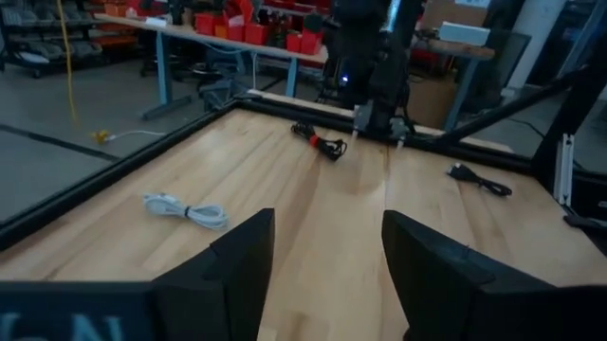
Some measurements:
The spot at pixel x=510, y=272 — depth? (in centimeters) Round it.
6 cm
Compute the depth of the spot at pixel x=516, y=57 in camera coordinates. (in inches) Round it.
94 in
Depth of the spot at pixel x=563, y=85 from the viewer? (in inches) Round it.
24 in
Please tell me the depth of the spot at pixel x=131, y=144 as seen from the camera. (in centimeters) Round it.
249 cm
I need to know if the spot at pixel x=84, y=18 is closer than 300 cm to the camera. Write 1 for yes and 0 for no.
0
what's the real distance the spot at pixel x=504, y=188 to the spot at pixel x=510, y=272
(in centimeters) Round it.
64 cm
